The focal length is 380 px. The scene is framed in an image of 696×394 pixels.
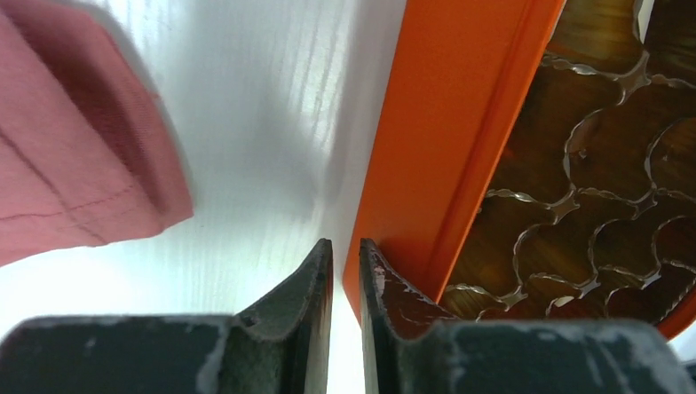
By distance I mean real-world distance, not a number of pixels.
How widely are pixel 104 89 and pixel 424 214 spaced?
0.315 feet

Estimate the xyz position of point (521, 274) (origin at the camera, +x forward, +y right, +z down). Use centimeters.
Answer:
(19.1, 8.7, 3.9)

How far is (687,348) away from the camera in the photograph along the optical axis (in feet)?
1.384

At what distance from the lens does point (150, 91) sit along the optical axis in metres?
0.114

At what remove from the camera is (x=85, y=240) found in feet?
0.370

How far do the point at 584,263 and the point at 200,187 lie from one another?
0.621ft

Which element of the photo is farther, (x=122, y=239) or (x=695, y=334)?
(x=695, y=334)

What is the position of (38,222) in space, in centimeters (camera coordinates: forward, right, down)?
(10.3, -8.3, 0.7)

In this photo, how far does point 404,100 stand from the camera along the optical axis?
0.417 feet

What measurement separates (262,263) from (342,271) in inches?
1.56

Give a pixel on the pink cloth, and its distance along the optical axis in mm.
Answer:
[49,160], 90 mm

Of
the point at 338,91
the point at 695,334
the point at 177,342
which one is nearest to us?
the point at 177,342

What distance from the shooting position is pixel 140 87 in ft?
0.352

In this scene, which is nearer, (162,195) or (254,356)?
(254,356)

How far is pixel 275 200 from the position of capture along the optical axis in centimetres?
14.8

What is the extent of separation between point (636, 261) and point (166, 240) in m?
0.226

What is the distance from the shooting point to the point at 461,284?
183 millimetres

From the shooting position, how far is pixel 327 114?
0.136 m
